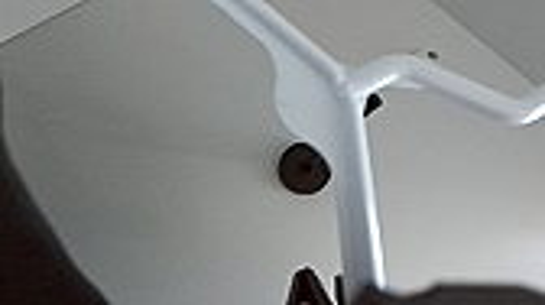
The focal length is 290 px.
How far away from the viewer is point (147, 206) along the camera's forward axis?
0.22 metres

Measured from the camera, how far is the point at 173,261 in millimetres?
215

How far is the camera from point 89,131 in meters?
0.23

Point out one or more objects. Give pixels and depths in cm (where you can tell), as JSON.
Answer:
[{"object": "round black fitting", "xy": [303, 167], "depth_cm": 23.6}, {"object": "white hanger", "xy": [351, 163]}]

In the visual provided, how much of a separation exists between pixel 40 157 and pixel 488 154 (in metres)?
0.38

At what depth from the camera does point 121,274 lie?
210 millimetres

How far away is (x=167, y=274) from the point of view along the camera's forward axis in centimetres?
21.3

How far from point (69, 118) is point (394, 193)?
0.27 m

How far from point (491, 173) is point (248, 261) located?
0.742 ft

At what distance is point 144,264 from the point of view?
213 mm

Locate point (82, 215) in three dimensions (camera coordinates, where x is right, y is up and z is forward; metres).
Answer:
(-0.139, -0.041, 0.217)

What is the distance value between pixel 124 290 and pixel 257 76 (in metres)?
0.20

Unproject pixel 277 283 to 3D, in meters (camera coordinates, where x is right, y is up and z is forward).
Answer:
(0.007, -0.095, 0.223)

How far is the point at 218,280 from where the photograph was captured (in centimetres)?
21.6

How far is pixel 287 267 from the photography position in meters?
0.22
